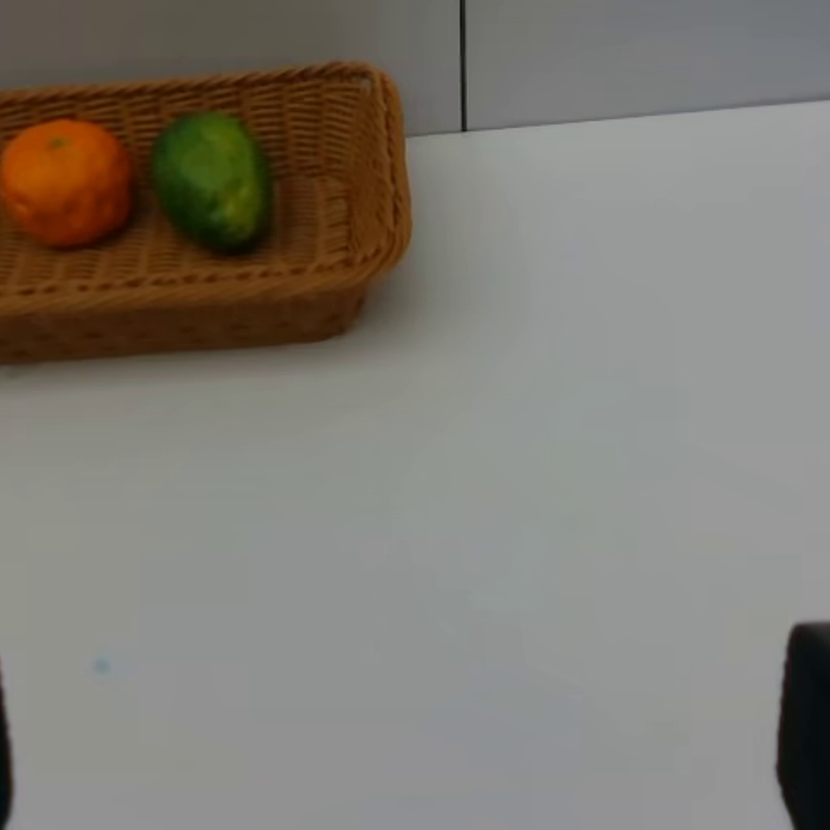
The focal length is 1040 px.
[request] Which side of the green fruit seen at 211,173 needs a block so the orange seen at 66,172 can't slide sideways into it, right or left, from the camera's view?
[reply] left
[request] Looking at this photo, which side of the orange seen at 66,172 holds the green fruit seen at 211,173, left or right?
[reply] right
